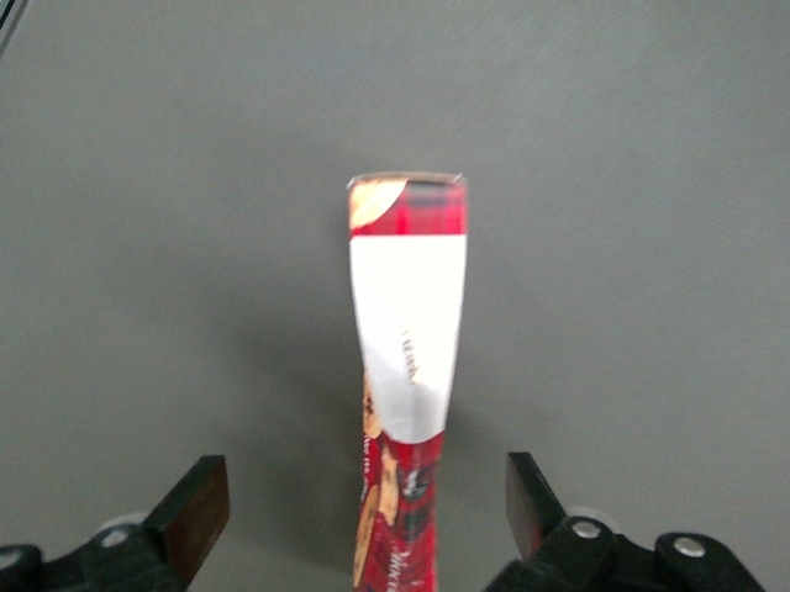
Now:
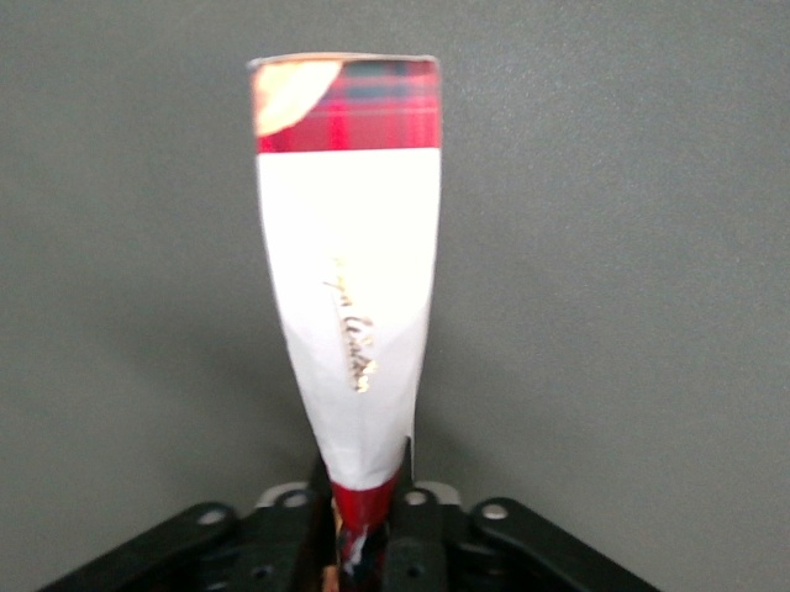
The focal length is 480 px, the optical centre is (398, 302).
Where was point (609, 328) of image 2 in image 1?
[581, 332]
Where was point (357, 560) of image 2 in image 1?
[412, 485]
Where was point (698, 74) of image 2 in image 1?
[648, 148]
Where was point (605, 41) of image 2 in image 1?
[581, 122]
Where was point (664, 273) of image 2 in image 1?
[622, 292]
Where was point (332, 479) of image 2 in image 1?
[393, 437]
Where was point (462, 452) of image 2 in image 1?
[471, 423]
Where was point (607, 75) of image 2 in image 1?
[583, 148]
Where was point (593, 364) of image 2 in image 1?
[569, 358]
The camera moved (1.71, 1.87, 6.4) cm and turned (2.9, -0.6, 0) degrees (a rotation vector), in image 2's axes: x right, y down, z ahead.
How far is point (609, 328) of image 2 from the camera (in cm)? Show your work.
Same point in image 1: (581, 332)
Lens distortion: small
With the camera's turn undone = (581, 332) rotated by (-2.9, 0.6, 0) degrees = (588, 357)
Shift in y = 357 - 328 = 29 px
Pixels from centre = 357 - 302 = 55 px
Depth = (focal length * move down - pixels from centre * move ahead) / shift = (480 * 1.87 - 55 * 6.4) / 29 = (897.6 - 352) / 29 = 545.6 / 29 = 18.8 cm
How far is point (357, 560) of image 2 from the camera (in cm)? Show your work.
Same point in image 1: (412, 485)
Lens distortion: small
With the camera's turn undone = (412, 485) rotated by (-2.9, 0.6, 0) degrees = (417, 513)
Shift in x = 417 - 357 = 60 px
Pixels from centre = 417 - 398 = 19 px
Depth = (focal length * move right - pixels from centre * move ahead) / shift = (480 * 1.71 - 19 * 6.4) / 60 = (820.8 - 121.6) / 60 = 699.2 / 60 = 11.7 cm
